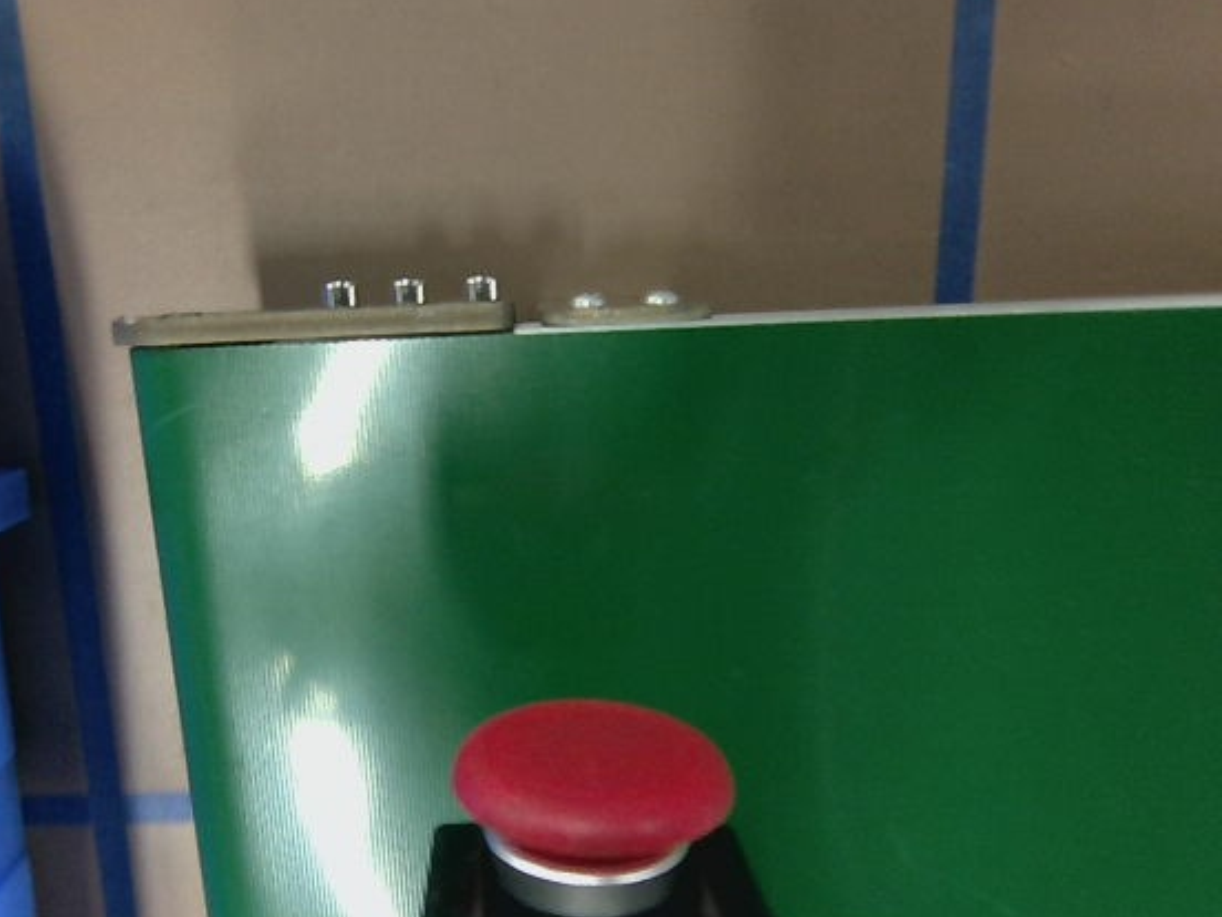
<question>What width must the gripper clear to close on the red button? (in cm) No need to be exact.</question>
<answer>4 centimetres.</answer>
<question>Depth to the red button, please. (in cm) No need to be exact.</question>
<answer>14 centimetres.</answer>
